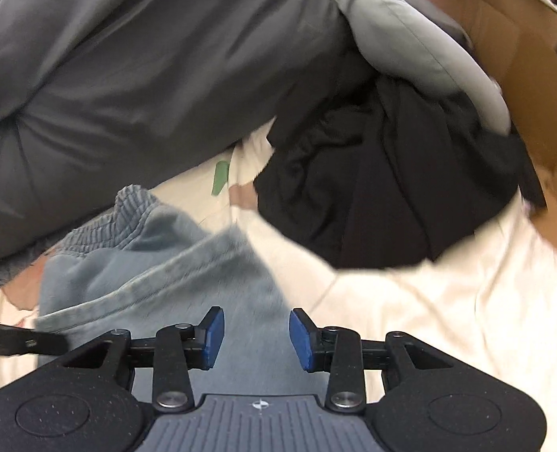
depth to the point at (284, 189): 293 mm
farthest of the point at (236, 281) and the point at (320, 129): The point at (320, 129)
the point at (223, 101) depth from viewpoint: 313 mm
